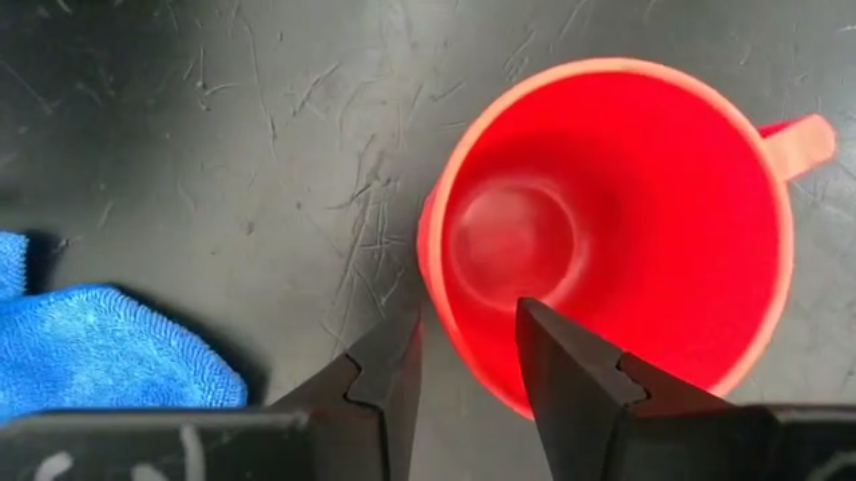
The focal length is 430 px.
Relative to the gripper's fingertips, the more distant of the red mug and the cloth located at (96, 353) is the cloth.
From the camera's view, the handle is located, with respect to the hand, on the right.
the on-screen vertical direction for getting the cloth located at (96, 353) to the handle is up
